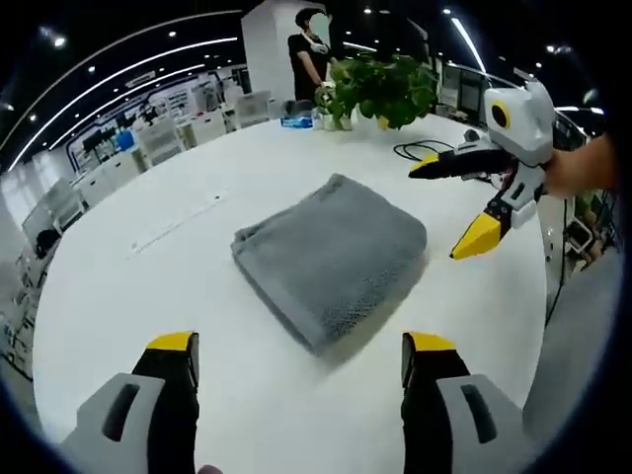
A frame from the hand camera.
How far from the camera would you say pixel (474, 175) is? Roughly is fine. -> The distance from the camera to pixel (474, 175) is 19cm.
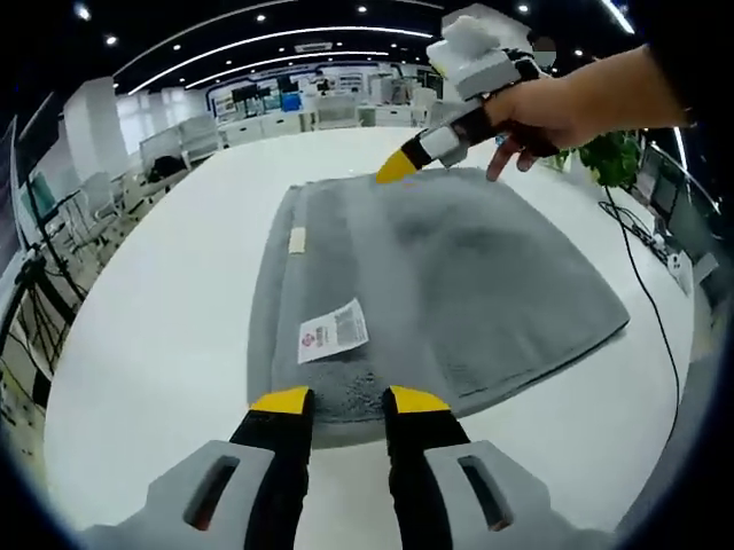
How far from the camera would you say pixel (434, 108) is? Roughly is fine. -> The distance from the camera to pixel (434, 108) is 216cm.
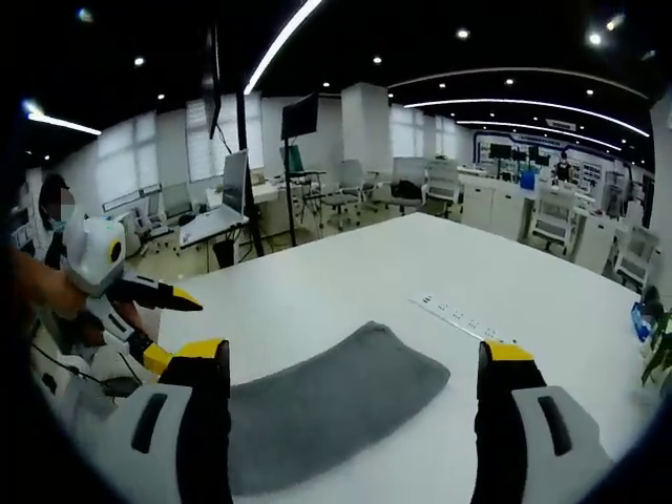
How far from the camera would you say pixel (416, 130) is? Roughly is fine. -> The distance from the camera to pixel (416, 130) is 552cm.
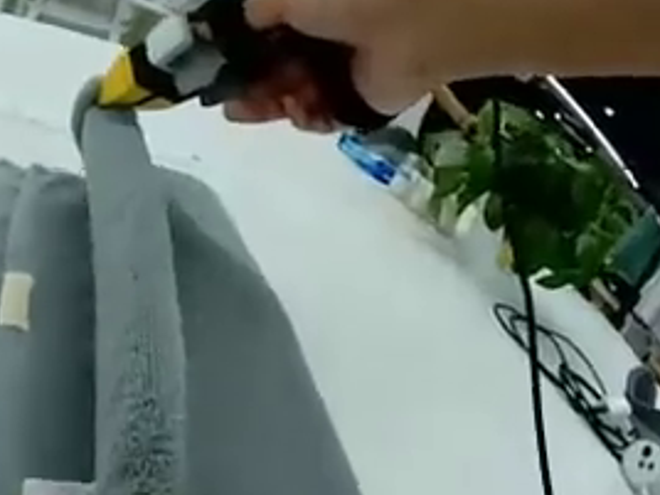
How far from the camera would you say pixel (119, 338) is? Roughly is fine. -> The distance from the camera to pixel (119, 338) is 14cm.
